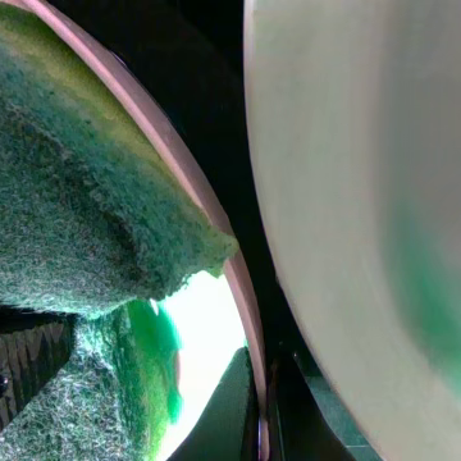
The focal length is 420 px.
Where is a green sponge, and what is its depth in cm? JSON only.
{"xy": [72, 231], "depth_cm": 5.8}
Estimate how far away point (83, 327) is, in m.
0.090
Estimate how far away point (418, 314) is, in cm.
7.0
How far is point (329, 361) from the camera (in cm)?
6.7
